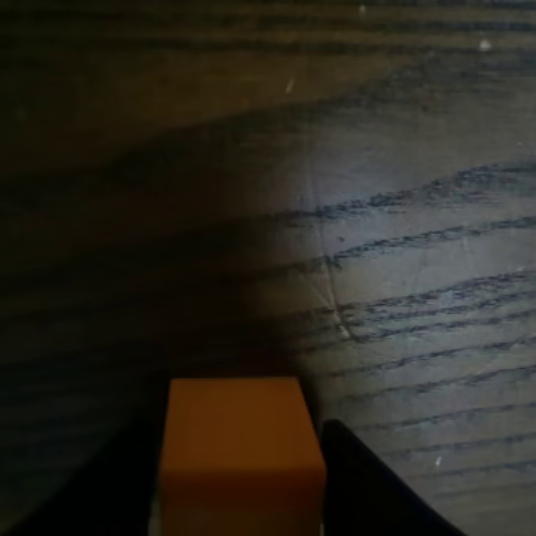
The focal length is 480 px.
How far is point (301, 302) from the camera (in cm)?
9.2
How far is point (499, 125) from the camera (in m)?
0.083
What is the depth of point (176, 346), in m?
0.094
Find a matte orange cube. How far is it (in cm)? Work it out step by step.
Pixel: (241, 459)
Edges: (161, 457), (320, 457)
Size in the image = 320 - 161 = 159 px
True size ≈ 2.5 cm
Distance = focal length * true size / size in the image = 480 * 2.5 / 159 = 7.5 cm
